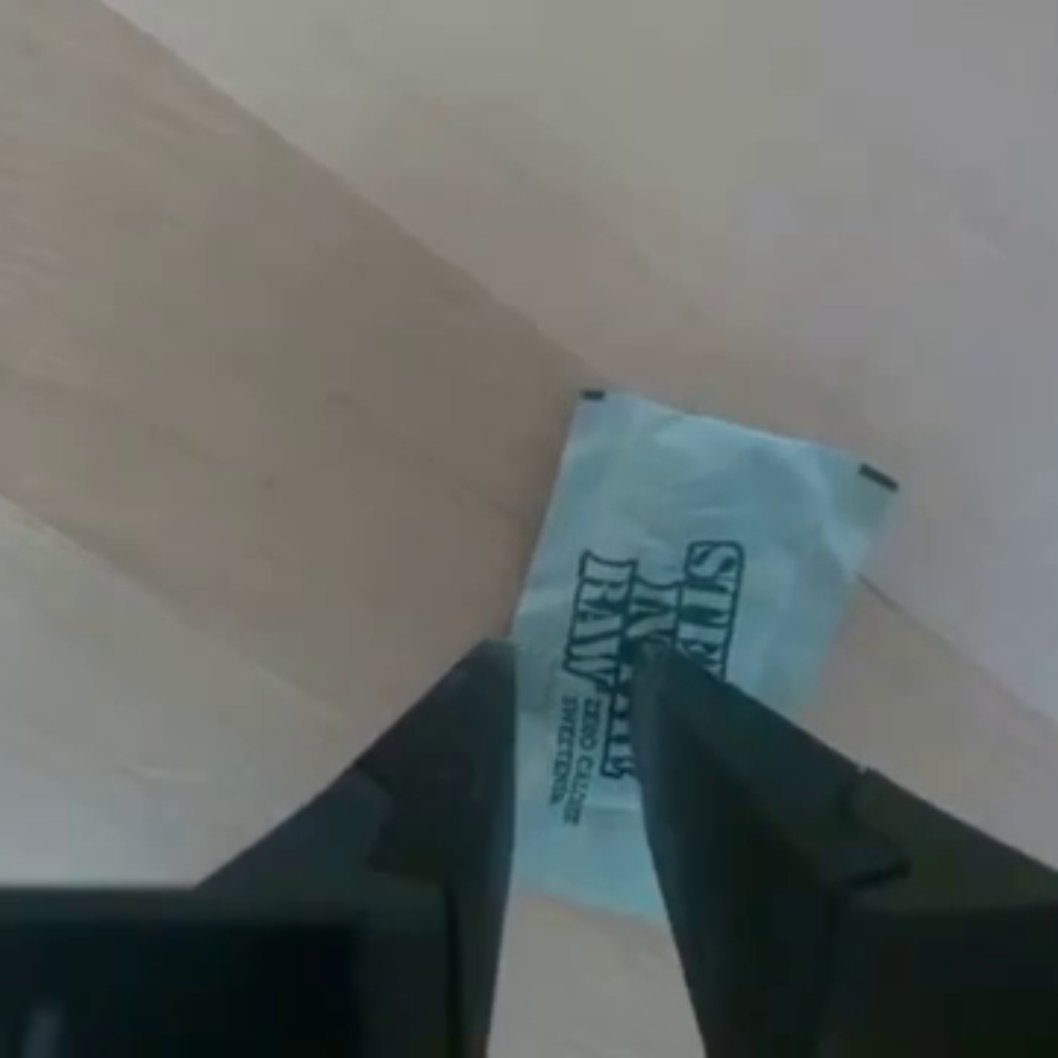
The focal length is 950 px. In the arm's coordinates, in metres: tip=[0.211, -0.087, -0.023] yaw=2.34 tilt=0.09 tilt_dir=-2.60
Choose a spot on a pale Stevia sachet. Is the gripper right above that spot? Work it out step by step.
Pale Stevia sachet: at (683, 630)
Going straight down, the gripper lands at: (580, 687)
Error right in the picture ≈ 0.010 m
Error up in the picture ≈ 0.008 m
Picture right, in the arm's axes = (cos(yaw), sin(yaw)) = (cos(2.34), sin(2.34)) = (-0.696, 0.718)
Picture up, in the arm's axes = (-sin(yaw), cos(yaw)) = (-0.718, -0.696)
Move = error right × picture right + error up × picture up = 0.010 × (-0.696, 0.718) + 0.008 × (-0.718, -0.696) = (-0.013, 0.002) m
Target = tip + move = (0.211, -0.087) + (-0.013, 0.002) = (0.198, -0.085) m
Distance to move = √((-0.013)² + 0.002²) = 0.013 m
Lined up (within 0.02 m)? 0.013 < 0.02, so yes
